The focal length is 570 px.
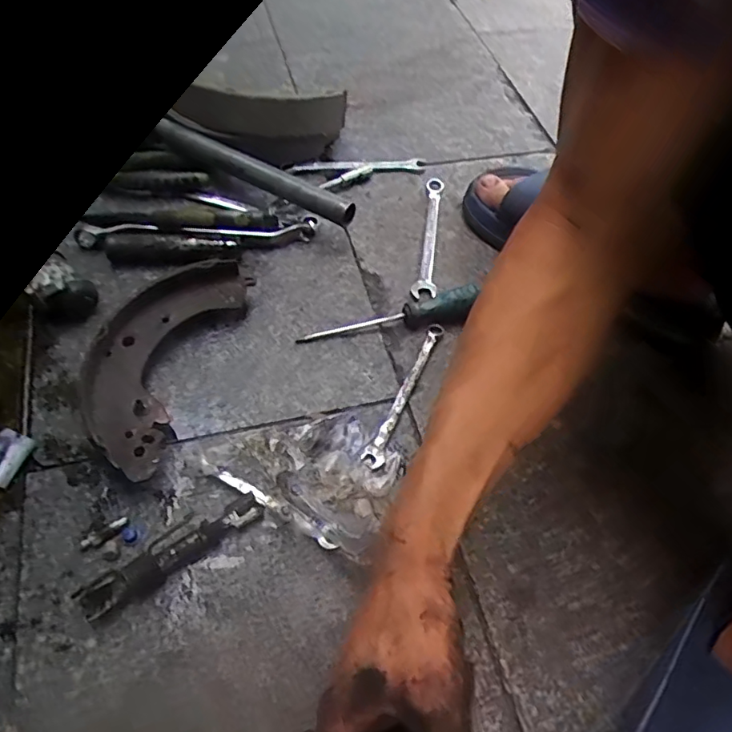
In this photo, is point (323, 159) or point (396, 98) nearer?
point (323, 159)

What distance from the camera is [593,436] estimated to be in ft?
1.589

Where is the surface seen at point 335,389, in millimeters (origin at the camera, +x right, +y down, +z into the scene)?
(-27, 20, 492)

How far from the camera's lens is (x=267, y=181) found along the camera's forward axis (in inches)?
23.16

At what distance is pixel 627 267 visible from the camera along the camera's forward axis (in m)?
0.364

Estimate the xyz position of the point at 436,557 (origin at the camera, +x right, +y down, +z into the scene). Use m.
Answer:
(0.038, 0.104, 0.309)

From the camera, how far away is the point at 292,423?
0.465m

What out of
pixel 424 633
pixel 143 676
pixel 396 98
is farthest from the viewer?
pixel 396 98

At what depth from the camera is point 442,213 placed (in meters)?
0.621

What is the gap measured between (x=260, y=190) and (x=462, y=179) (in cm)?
22.9

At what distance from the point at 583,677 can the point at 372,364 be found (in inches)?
11.14

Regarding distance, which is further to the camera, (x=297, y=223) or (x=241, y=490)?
(x=297, y=223)

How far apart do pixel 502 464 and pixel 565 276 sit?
11.7 centimetres

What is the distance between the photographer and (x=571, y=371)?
13.97 inches

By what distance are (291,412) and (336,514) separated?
3.94 inches

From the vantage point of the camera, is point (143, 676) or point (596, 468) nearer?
point (143, 676)

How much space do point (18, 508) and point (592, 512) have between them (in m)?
0.430

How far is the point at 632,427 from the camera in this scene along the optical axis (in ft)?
1.614

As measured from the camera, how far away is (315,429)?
44.7 cm

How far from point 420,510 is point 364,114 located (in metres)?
0.558

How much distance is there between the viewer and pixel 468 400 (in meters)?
0.334

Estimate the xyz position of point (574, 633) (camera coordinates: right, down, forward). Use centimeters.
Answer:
(14.6, 18.7, 39.7)

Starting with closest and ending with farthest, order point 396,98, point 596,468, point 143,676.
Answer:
point 143,676
point 596,468
point 396,98
